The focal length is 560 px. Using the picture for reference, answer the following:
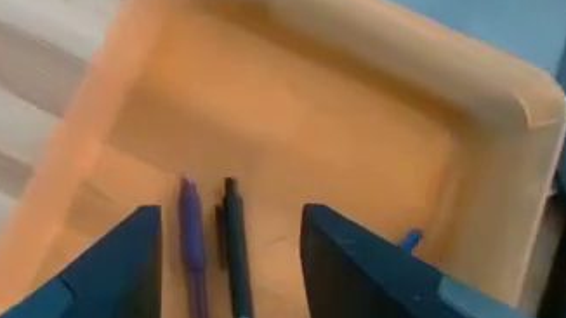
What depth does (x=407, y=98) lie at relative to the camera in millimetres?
309

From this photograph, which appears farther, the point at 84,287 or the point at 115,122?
the point at 115,122

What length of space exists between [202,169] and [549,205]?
0.594ft

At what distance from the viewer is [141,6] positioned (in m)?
0.237

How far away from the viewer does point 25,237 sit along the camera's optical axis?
23.2 centimetres

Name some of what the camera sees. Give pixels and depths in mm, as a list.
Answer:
- purple pen [197, 287]: 260 mm

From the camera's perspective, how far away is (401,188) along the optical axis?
0.303 m

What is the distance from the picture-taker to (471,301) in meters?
0.075

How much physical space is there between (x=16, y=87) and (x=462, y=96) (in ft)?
0.722

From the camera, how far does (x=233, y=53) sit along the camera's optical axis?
0.960 feet

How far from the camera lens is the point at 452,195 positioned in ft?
1.009

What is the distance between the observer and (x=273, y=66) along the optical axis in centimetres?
29.7

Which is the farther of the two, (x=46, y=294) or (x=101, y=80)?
(x=101, y=80)

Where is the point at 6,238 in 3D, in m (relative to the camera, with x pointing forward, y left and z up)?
(0.217, 0.113, -0.033)

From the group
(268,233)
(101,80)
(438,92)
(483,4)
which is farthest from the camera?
(483,4)

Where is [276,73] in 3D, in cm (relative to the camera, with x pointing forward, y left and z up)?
(29.7, 0.4, 4.4)

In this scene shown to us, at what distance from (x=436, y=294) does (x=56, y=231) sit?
0.218 meters
